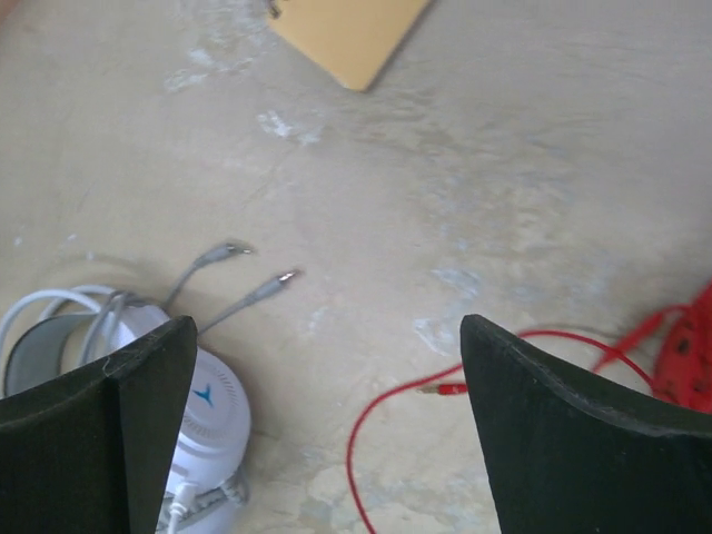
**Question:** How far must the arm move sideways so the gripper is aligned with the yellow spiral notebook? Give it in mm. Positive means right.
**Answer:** +9

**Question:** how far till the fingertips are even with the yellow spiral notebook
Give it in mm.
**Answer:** 218

